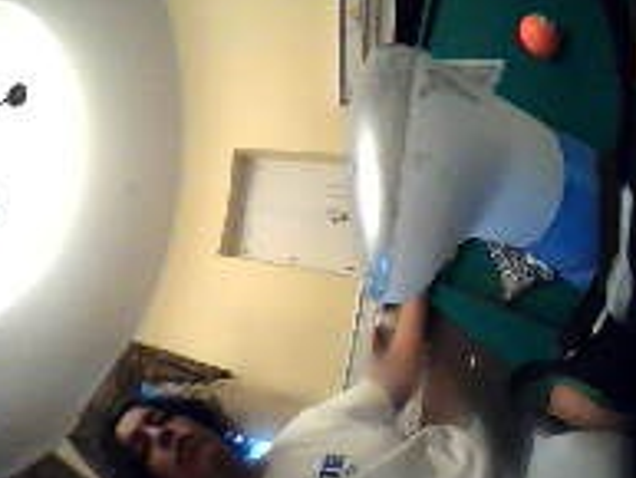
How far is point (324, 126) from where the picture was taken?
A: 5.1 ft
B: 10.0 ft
B
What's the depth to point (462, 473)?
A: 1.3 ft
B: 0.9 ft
B
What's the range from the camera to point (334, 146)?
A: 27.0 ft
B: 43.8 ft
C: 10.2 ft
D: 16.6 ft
C
